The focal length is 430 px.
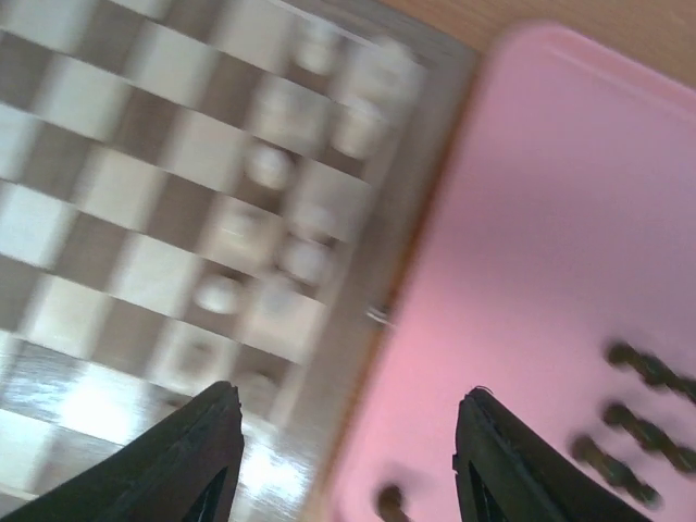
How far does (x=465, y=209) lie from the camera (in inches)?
9.17

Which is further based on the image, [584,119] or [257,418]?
[584,119]

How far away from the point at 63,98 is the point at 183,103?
0.169 feet

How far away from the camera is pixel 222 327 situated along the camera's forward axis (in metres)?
0.20

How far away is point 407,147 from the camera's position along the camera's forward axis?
21.0cm

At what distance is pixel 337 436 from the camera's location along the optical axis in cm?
21.8

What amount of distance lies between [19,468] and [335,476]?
14.4cm

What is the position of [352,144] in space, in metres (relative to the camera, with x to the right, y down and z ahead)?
(0.002, -0.056, 0.205)

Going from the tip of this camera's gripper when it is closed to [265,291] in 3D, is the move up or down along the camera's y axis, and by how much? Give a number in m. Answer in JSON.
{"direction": "up", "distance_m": 0.019}

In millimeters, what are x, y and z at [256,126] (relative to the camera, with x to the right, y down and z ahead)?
(-43, -62, 199)

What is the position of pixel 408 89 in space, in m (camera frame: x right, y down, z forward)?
(0.029, -0.084, 0.210)

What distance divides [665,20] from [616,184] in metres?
0.10

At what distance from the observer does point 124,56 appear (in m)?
0.19

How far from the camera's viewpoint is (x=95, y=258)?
18.9 cm

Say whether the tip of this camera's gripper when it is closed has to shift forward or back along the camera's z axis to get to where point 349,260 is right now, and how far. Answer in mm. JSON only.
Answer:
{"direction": "forward", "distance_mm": 110}

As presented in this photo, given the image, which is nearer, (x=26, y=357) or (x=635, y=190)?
(x=26, y=357)

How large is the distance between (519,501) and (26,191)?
0.22 m

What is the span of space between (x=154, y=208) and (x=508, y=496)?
0.590ft

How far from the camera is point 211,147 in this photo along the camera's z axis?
0.642 feet

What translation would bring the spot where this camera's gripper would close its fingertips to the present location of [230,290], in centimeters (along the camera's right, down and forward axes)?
(-5.6, -2.0, 10.1)

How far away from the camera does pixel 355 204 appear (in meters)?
0.20

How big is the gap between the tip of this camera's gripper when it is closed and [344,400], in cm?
11.6

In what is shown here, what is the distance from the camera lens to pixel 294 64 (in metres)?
0.20

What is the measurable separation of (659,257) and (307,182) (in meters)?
0.21
